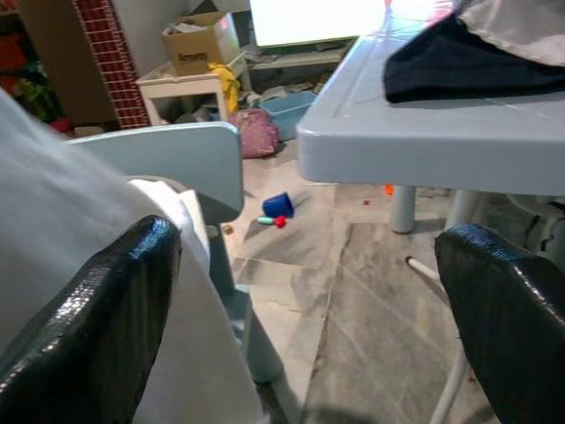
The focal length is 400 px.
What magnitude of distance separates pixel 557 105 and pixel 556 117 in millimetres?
22

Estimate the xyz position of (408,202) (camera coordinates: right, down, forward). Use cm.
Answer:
(40.4, -2.9, 127.8)

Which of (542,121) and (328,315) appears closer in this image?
(542,121)

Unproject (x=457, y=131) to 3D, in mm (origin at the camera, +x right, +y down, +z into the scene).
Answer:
(113, -52, 258)

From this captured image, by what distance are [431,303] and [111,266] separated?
1.143 m

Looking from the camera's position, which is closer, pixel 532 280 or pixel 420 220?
pixel 532 280

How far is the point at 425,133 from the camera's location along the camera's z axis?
0.864 feet

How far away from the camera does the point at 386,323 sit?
1066 millimetres

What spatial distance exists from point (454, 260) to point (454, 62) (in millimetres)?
259

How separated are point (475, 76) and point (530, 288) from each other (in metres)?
0.274

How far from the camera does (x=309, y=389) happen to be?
942 millimetres

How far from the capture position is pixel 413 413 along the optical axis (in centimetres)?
86.6

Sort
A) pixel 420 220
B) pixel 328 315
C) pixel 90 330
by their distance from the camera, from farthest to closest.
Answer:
pixel 420 220 → pixel 328 315 → pixel 90 330

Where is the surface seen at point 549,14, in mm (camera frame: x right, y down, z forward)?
(199, -147, 297)

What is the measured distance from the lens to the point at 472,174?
0.870ft

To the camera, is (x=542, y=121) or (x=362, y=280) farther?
(x=362, y=280)

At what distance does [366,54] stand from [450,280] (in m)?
0.476

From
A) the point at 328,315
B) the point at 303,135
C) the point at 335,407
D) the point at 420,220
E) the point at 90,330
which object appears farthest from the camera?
the point at 420,220

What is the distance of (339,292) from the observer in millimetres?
1183

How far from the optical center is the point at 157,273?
0.278 ft

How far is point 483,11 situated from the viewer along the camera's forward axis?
30.8 centimetres

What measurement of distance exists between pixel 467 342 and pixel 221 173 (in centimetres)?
61.9

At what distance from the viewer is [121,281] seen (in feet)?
0.226
